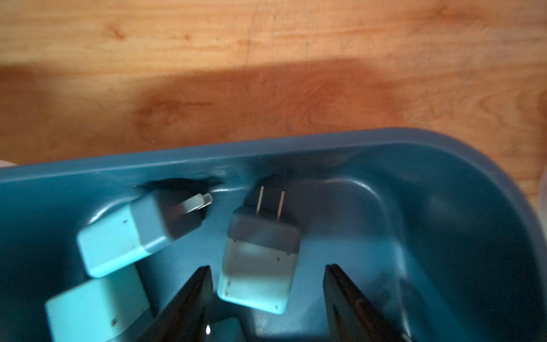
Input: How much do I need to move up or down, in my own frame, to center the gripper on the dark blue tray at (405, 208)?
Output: 0.013 m up.
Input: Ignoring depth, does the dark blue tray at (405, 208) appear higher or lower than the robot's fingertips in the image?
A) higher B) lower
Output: A)
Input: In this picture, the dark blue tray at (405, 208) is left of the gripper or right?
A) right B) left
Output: A)
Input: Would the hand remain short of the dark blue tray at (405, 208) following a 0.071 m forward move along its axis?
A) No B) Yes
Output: A)
